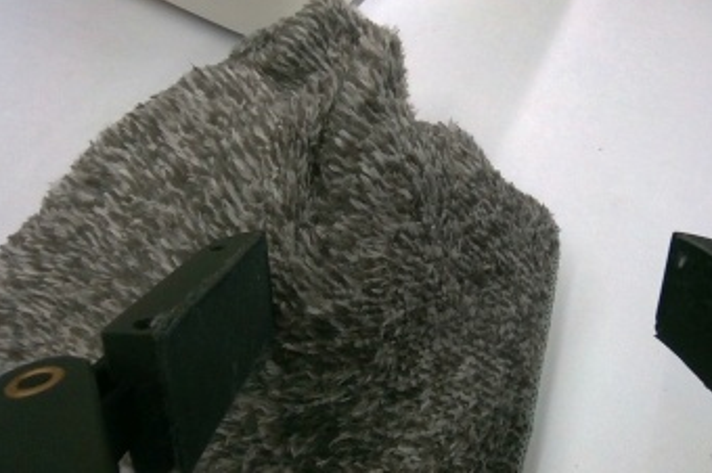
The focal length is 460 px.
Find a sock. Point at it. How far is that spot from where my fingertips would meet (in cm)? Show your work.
Where the fingertips would meet: pixel (464, 252), depth ≈ 11.4 cm
Sock: pixel (327, 254), depth ≈ 10.3 cm
Ahead = object depth - fingertip depth = 10.3 - 11.4 = -1.1 cm
Right of the fingertips ≈ -3.2 cm
Down from the fingertips ≈ 0.0 cm
Straight-line distance = √(ahead² + right² + down²) = √((-1.1)² + (-3.2)² + 0.0²) = 3.4 cm
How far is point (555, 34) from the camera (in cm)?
23.4
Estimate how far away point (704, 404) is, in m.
0.16
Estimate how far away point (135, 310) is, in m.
0.06
